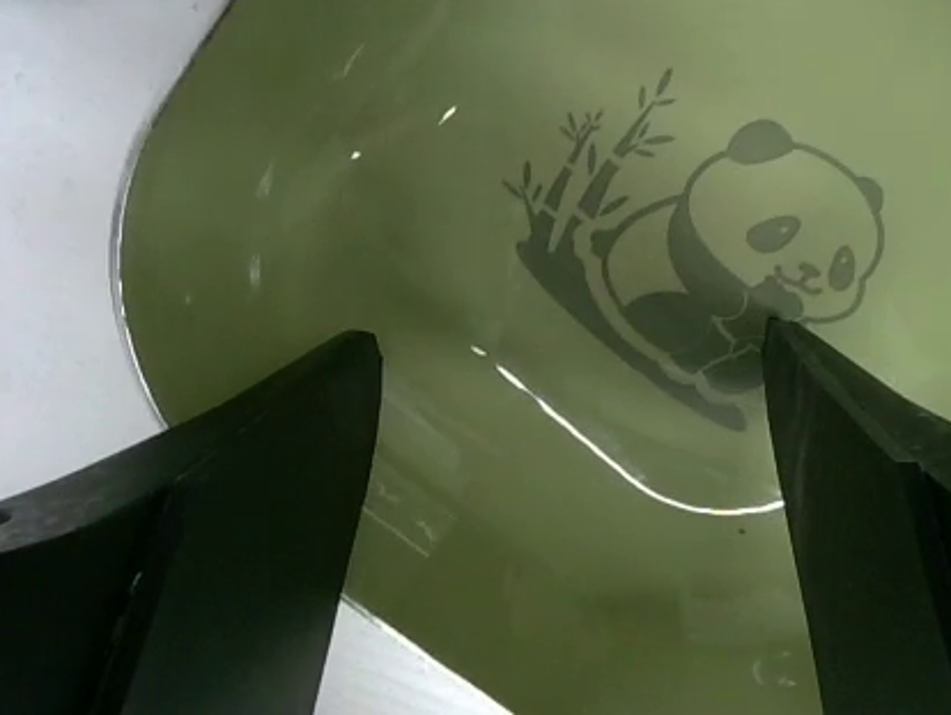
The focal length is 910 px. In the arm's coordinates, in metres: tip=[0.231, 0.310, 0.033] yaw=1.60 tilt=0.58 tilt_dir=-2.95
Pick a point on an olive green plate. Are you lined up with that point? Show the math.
Olive green plate: pixel (784, 14)
Where the gripper would land: (574, 340)
Offset right in the image: about 0.033 m
Offset up in the image: about 0.052 m
Image right, in the arm's axes = (cos(yaw), sin(yaw)) = (cos(1.60), sin(1.60)) = (-0.029, 1.000)
Image up, in the arm's axes = (-sin(yaw), cos(yaw)) = (-1.000, -0.029)
Move = offset right * image right + offset up * image up = 0.033 * (-0.029, 1.000) + 0.052 * (-1.000, -0.029) = (-0.053, 0.031) m
Target = tip + move = (0.231, 0.310) + (-0.053, 0.031) = (0.178, 0.341) m
Length of the move = sqrt((-0.053)^2 + 0.031^2) = 0.061 m
Lined up (within 0.02 m)? 0.061 >= 0.02, so no
